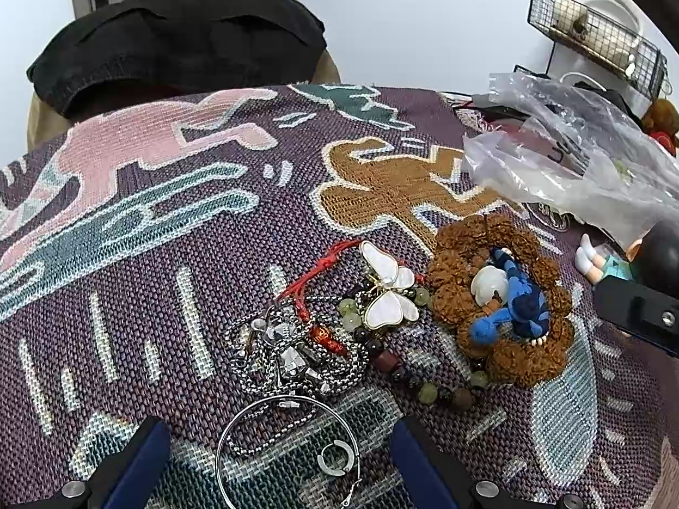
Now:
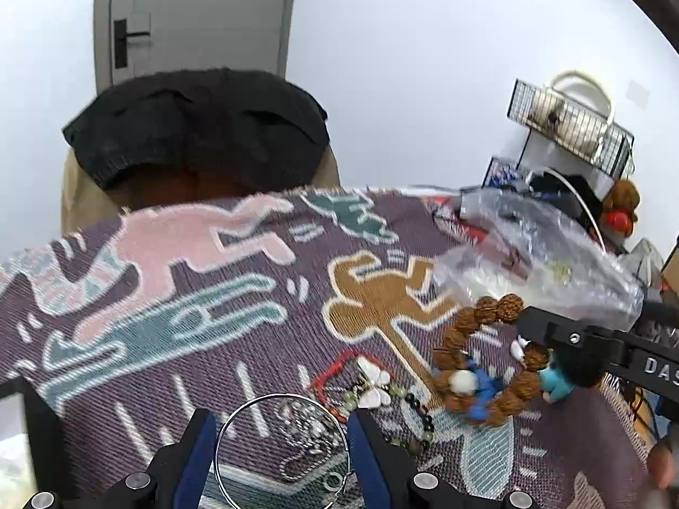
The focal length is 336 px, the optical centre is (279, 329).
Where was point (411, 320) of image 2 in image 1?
[441, 210]
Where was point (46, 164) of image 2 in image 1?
hidden
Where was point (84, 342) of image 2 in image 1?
[4, 271]
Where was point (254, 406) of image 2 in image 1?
[193, 329]
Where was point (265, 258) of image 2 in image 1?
[238, 147]
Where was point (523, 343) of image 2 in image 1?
[589, 253]
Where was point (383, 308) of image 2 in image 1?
[400, 193]
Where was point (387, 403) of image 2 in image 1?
[413, 319]
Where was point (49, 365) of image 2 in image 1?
out of view
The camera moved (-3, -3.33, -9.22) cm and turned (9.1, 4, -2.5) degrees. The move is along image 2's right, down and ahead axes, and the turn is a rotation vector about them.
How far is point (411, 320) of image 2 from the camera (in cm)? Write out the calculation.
In image 1: (441, 210)
Lens distortion: too large to triangulate
Estimated depth ≈ 30.1 cm
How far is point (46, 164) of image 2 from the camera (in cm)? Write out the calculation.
In image 1: hidden, so can't triangulate
Estimated depth ≈ 109.3 cm
